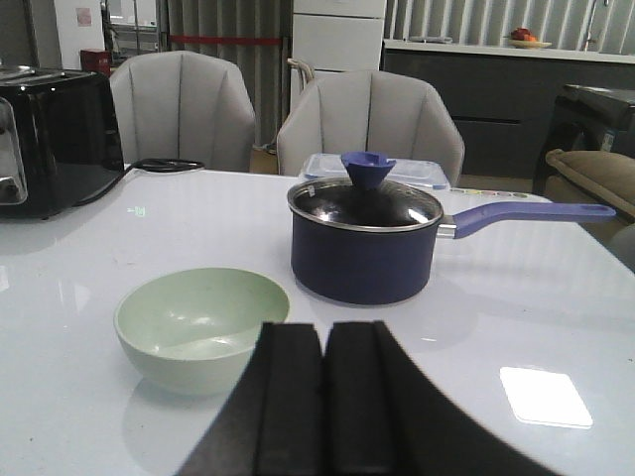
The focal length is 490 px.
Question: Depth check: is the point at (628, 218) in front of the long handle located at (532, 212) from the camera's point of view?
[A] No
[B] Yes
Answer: A

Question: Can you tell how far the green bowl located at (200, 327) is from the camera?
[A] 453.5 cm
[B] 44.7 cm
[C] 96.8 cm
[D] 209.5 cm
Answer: B

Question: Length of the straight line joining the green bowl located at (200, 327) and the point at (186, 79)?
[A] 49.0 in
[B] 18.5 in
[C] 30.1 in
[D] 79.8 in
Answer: A

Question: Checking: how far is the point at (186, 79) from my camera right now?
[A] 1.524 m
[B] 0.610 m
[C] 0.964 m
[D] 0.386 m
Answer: A

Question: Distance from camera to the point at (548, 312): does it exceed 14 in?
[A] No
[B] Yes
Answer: B

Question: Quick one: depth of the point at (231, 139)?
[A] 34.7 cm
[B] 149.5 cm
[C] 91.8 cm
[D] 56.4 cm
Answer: B

